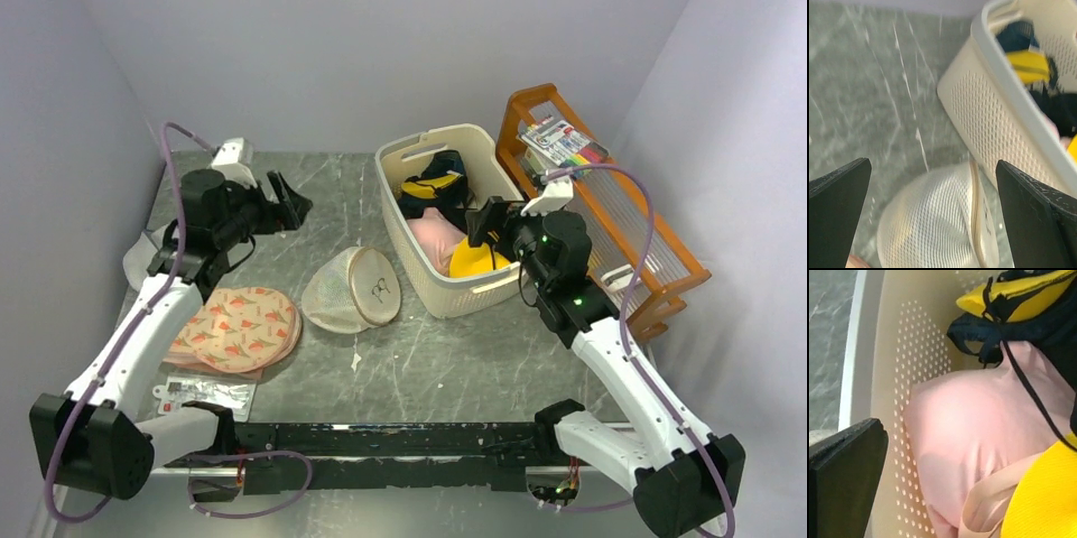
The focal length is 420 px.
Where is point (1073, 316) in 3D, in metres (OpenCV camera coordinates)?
(0.119, -0.081, 0.370)

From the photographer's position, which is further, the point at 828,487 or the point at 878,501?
the point at 878,501

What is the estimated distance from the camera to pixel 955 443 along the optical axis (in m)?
0.32

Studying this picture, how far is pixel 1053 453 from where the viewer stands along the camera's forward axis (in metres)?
0.29

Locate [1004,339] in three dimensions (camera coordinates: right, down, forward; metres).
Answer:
(0.056, -0.059, 0.379)

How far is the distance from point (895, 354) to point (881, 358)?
2.3 centimetres

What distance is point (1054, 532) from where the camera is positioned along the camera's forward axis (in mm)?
292

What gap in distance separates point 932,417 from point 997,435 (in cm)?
5.2

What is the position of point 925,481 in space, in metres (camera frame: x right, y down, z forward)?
(-0.011, 0.055, 0.315)

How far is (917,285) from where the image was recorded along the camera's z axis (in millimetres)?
423

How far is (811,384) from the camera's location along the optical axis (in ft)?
2.01

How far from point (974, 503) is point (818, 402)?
0.34 meters

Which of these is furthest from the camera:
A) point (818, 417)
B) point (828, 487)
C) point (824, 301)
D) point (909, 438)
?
point (824, 301)

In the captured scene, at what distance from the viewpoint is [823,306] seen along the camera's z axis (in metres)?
0.68

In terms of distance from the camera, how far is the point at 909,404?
0.36 meters

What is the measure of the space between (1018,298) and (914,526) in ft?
0.60

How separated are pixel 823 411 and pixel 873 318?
263 mm

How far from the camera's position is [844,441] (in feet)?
0.41

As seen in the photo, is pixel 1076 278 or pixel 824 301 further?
pixel 824 301

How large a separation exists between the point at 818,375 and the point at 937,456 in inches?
13.82

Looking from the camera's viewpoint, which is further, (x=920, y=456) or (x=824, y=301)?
(x=824, y=301)

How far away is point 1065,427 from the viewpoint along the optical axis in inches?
11.60

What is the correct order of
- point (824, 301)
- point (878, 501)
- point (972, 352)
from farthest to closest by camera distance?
1. point (824, 301)
2. point (972, 352)
3. point (878, 501)
